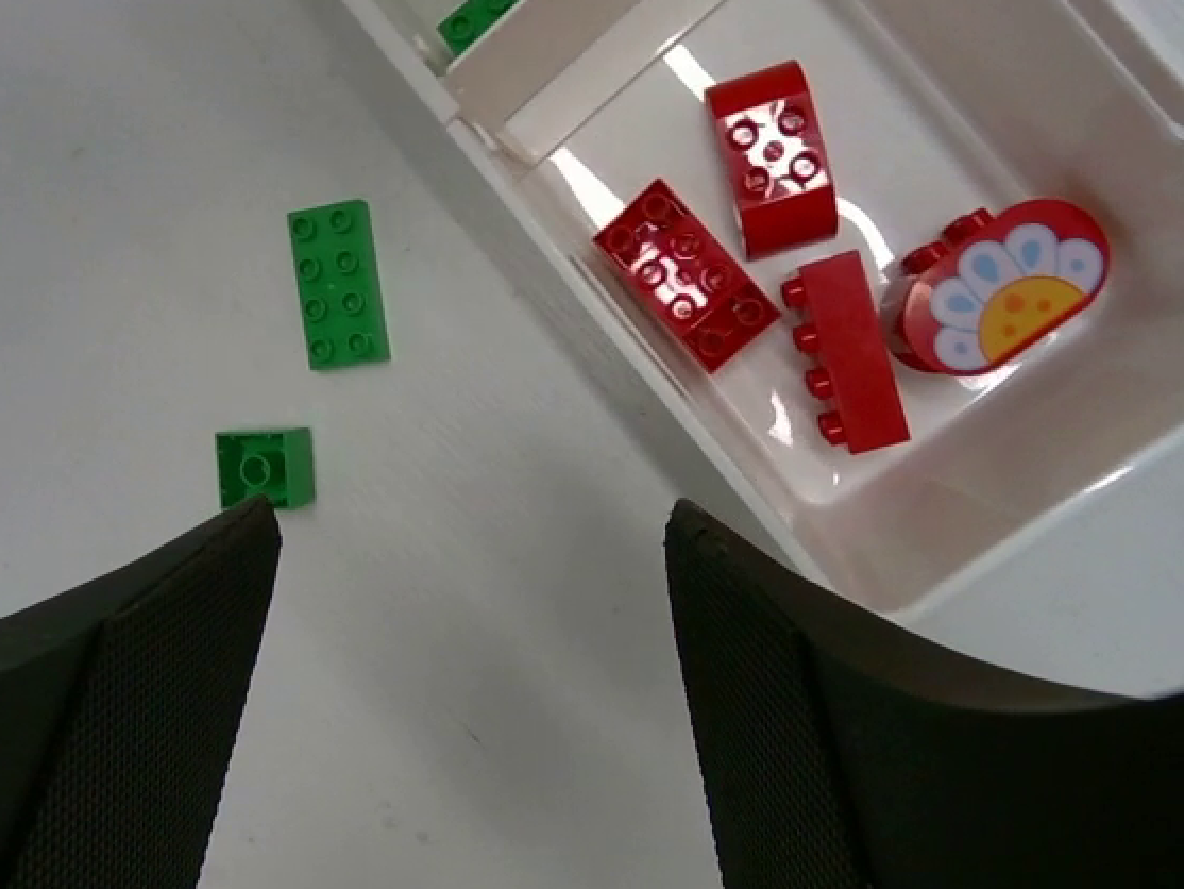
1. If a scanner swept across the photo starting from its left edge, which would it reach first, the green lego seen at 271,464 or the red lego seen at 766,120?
The green lego.
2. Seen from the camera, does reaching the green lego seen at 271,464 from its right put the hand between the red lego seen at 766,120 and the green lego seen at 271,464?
Yes.
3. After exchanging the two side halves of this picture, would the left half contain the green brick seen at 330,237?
No.
